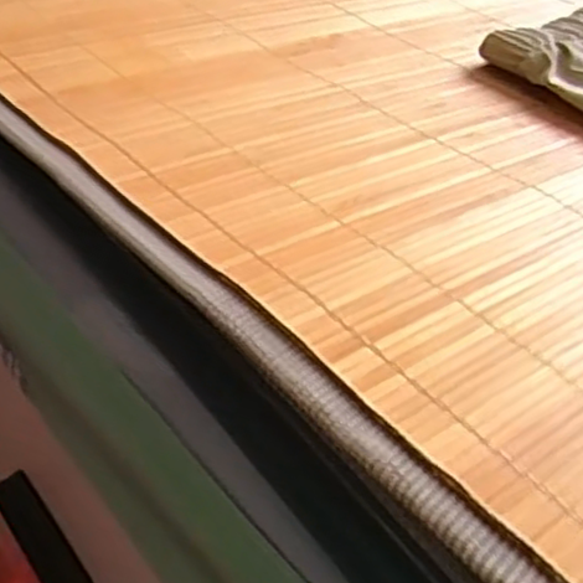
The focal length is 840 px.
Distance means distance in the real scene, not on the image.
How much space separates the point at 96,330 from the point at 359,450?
0.095 meters

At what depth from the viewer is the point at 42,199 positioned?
0.260m

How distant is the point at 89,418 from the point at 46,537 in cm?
18.7

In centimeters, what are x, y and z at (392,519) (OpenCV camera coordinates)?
(2.0, 4.4, 17.1)

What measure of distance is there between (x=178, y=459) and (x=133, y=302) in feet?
0.157

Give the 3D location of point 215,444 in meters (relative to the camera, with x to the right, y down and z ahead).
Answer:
(-0.018, 0.035, 0.200)

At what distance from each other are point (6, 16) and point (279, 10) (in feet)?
0.371

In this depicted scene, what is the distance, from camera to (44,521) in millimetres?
392

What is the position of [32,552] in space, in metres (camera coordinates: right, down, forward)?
(-0.112, 0.111, 0.382)

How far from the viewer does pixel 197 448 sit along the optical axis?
201 millimetres

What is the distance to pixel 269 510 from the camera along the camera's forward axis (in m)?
0.188

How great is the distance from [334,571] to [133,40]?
0.209 meters

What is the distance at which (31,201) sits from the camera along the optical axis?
263mm

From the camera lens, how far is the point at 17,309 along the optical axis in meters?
0.251

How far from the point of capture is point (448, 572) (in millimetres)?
163

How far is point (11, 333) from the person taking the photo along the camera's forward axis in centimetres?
25.6

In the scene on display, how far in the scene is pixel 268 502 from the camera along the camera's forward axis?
18.9 cm

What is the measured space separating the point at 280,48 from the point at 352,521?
202mm
